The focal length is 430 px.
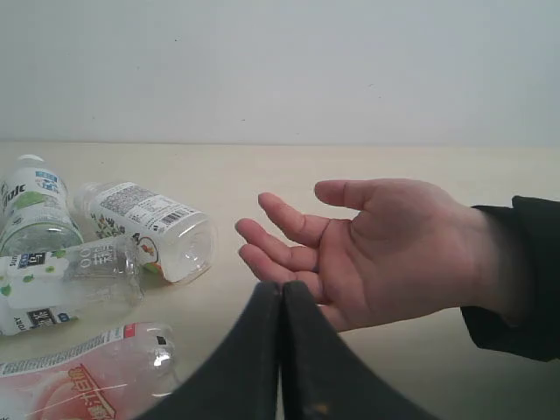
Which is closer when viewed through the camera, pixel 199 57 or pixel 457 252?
pixel 457 252

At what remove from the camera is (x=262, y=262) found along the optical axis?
0.258 metres

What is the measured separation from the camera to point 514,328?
20.8 cm

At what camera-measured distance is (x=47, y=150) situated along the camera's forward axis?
707mm

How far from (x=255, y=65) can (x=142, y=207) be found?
0.341 m

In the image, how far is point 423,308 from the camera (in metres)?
0.214

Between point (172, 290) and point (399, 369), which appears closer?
point (399, 369)

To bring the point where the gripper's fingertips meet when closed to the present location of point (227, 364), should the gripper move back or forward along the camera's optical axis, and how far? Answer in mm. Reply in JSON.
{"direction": "back", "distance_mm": 44}

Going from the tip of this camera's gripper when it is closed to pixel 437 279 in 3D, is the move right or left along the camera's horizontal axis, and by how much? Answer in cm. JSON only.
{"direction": "right", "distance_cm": 7.4}

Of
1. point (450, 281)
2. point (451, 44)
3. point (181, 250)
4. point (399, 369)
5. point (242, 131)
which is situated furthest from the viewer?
point (242, 131)

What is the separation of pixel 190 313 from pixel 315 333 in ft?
1.046

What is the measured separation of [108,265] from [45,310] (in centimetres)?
5.2

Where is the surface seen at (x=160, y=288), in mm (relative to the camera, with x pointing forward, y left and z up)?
(414, 113, -92)

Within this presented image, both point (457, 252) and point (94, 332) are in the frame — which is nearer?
point (457, 252)

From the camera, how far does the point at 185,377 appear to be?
328mm

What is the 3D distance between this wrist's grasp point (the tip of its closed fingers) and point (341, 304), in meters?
0.117

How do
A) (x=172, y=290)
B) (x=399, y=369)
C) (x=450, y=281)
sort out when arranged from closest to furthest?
1. (x=450, y=281)
2. (x=399, y=369)
3. (x=172, y=290)

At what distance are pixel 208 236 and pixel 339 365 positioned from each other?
1.052ft

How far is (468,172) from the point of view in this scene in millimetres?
597

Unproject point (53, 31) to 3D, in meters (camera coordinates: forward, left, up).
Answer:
(0.618, 0.319, 0.229)

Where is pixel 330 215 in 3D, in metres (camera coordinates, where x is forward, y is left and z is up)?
(0.516, -0.062, -0.028)

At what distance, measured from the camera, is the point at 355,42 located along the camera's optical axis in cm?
58.9

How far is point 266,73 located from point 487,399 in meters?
0.480

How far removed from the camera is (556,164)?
609 mm

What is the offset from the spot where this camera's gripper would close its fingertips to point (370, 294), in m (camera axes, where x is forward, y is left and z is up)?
(0.103, -0.046, -0.019)

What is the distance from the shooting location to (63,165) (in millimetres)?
659

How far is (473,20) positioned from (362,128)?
201 mm
